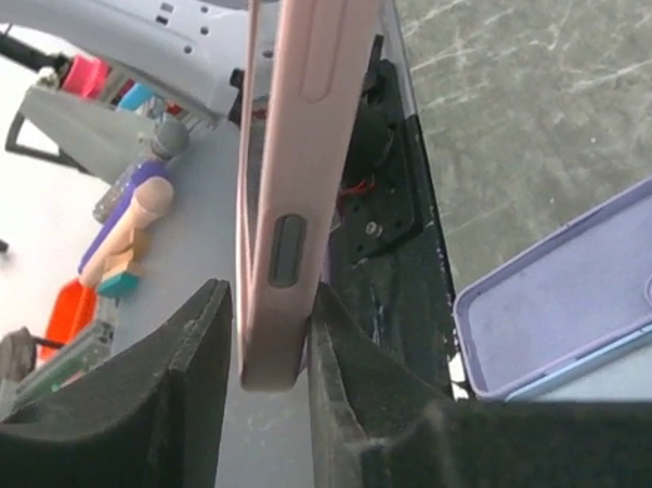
The sideways correction needed to align the end effector with the case at x=321, y=83 is 1 cm right.
